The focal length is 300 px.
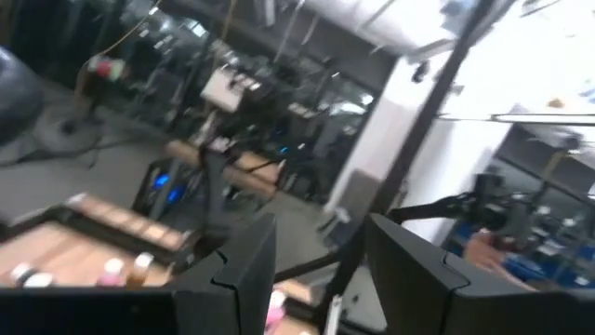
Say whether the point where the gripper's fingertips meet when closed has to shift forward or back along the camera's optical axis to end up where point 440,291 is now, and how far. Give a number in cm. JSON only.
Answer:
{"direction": "back", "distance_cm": 4.8}

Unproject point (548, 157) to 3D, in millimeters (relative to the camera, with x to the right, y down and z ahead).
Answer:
(3126, -160, 3732)

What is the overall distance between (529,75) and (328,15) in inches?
93.98

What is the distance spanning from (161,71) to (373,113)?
9.497ft

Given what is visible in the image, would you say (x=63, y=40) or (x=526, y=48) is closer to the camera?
(x=526, y=48)

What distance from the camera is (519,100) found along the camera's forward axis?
3238mm

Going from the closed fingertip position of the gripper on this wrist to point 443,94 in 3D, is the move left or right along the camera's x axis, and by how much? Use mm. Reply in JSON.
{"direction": "right", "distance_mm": 309}

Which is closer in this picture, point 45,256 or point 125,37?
point 45,256

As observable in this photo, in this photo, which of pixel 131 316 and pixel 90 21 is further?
pixel 90 21

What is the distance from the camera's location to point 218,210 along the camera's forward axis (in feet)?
2.586

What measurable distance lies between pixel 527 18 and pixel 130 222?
3590mm

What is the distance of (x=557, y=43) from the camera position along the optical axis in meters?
2.845

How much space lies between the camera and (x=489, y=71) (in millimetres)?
3364

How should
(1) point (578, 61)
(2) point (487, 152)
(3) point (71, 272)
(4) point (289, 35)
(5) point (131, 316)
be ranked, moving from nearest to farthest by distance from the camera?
(5) point (131, 316)
(3) point (71, 272)
(1) point (578, 61)
(2) point (487, 152)
(4) point (289, 35)

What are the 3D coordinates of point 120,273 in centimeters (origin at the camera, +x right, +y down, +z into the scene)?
(-32.6, 18.6, 54.3)

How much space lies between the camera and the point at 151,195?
2.597m

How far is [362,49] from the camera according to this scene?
13.361ft

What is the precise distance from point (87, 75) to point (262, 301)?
483.8cm

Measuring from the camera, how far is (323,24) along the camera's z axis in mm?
3993

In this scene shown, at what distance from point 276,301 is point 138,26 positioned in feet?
14.527

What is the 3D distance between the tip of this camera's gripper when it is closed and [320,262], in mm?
691

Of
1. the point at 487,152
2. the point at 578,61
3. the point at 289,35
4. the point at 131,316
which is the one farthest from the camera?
the point at 289,35

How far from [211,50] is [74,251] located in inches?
151.22

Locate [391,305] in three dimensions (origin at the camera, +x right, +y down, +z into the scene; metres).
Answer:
(0.026, 0.038, 0.084)

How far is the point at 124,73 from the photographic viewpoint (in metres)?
3.941

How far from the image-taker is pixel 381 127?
4093 mm

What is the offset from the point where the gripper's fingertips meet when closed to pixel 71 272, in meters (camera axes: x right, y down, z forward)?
(-0.476, 0.188, 0.498)
